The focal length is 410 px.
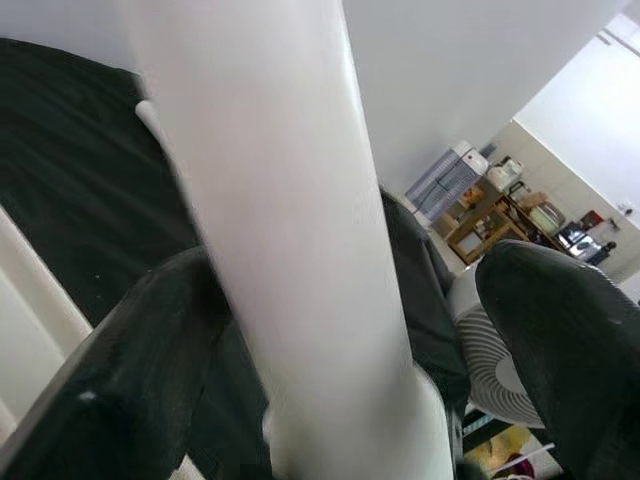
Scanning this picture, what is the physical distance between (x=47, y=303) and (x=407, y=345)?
209mm

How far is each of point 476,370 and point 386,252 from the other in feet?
1.824

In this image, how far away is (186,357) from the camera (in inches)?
2.64

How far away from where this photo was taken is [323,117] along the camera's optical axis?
2.60 inches

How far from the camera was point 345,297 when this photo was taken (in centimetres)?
7.3

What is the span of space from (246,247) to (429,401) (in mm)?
55

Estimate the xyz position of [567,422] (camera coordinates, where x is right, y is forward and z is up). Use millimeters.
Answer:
(40, 67, -31)

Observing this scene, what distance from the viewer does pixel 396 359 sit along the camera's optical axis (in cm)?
8.2

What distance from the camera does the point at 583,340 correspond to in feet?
0.212

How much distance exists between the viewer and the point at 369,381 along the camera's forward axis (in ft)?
0.256

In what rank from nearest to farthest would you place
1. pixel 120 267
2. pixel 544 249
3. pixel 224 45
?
pixel 224 45, pixel 544 249, pixel 120 267

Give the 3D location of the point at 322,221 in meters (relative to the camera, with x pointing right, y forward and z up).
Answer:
(0.000, 0.069, 0.002)

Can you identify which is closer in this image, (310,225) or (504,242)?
(310,225)

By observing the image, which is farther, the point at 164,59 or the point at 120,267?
the point at 120,267

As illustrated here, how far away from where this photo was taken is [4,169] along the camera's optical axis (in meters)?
0.297

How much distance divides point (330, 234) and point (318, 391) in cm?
3.0

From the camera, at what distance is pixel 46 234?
0.898 ft

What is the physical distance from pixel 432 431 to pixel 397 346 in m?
0.022

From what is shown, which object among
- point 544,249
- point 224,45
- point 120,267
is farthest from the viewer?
point 120,267

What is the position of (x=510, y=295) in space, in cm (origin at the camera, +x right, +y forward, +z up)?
(3.8, 8.3, -1.2)

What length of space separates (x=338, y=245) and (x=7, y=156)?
0.348 meters

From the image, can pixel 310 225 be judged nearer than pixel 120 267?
Yes

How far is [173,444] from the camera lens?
0.066 metres
